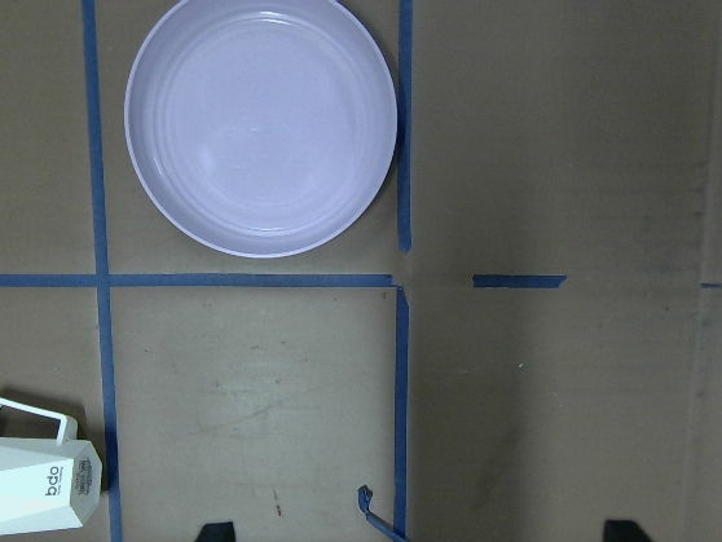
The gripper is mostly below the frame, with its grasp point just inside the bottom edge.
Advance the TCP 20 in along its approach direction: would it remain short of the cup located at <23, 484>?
No
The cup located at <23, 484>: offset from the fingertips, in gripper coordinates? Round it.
Left: 11 in, down: 4 in and forward: 11 in
